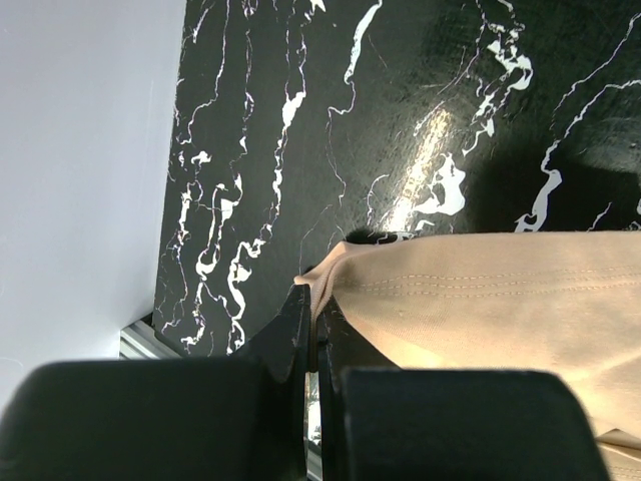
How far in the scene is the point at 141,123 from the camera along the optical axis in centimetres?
34.7

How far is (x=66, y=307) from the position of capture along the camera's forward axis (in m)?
0.389

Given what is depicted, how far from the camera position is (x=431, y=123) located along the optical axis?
0.243m

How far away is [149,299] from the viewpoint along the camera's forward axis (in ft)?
1.653

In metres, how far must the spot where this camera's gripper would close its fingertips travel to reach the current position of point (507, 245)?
0.113

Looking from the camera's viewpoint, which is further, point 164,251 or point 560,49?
point 164,251

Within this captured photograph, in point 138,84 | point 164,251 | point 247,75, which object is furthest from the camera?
point 164,251

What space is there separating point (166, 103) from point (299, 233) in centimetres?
16.6

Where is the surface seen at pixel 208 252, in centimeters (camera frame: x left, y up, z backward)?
(10.8, -0.7, -37.3)

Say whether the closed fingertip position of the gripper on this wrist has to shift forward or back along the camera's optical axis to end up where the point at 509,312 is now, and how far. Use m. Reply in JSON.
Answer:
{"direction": "forward", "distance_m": 0.064}

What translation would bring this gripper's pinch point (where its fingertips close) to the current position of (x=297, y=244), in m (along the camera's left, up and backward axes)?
(0.018, 0.019, -0.172)

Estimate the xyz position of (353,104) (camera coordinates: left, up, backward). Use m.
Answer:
(-0.021, 0.094, -0.262)

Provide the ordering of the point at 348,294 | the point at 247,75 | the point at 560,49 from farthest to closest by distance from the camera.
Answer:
the point at 247,75 > the point at 560,49 > the point at 348,294

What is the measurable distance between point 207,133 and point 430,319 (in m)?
0.237

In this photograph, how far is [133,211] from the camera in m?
0.395

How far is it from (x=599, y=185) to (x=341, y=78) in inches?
6.60

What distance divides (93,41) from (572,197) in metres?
0.340

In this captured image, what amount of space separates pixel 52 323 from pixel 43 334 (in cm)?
1.3

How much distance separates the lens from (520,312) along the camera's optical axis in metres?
0.214

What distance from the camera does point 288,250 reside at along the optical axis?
32.8cm

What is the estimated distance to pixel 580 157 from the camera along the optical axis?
213 mm

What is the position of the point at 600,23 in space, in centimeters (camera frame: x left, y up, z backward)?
(-13.8, 10.9, -19.2)

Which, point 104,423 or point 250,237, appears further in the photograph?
point 250,237

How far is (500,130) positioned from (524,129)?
0.042ft

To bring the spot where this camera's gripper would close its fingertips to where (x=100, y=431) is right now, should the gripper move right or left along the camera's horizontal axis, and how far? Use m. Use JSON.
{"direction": "left", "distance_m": 0.016}

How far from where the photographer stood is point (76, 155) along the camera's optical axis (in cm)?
31.6
